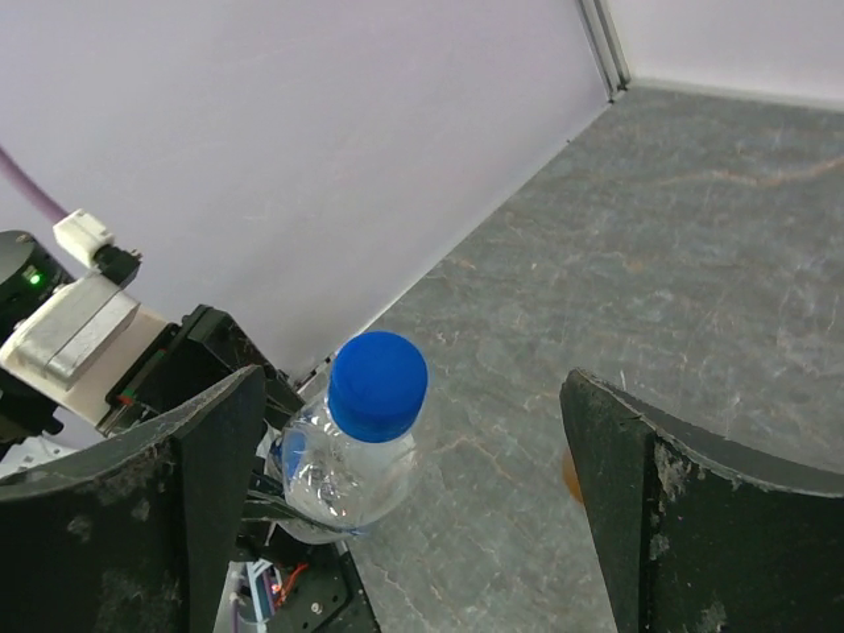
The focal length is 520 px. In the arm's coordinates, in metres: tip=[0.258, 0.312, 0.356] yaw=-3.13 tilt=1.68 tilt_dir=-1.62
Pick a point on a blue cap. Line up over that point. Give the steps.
Blue cap: at (379, 375)
Spot straight below the gripper: (427, 394)
Offset right in the image ~ -0.011 m
Offset up in the image ~ 0.005 m
Image right, in the arm's axes = (cos(yaw), sin(yaw)) = (cos(-3.13), sin(-3.13)) = (-1.000, -0.012)
Image up, in the arm's axes = (-sin(yaw), cos(yaw)) = (0.012, -1.000)
Move = offset right * image right + offset up * image up = -0.011 * (-1.000, -0.012) + 0.005 * (0.012, -1.000) = (0.011, -0.005) m
Target = tip + move = (0.258, 0.312) + (0.011, -0.005) = (0.269, 0.307) m
Distance to move = sqrt(0.011**2 + (-0.005)**2) = 0.012 m
Lined up before the move (within 0.02 m)? 0.012 < 0.02, so yes
